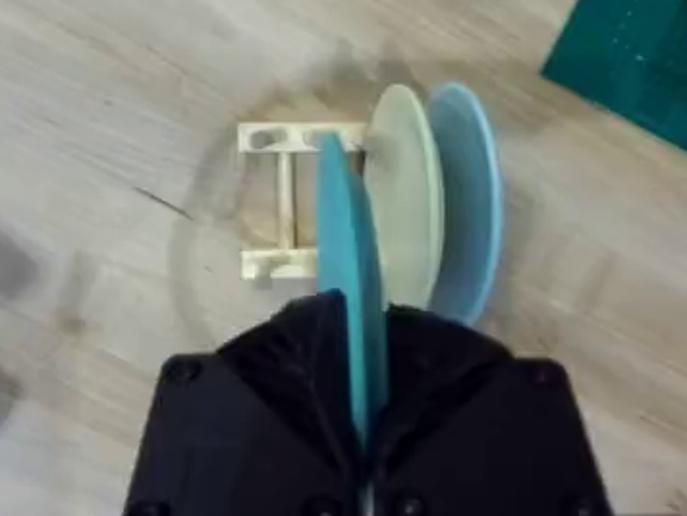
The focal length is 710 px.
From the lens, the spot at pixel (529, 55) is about 384 mm away.
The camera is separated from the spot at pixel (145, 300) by 393 mm.
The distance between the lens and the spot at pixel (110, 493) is 410 mm.
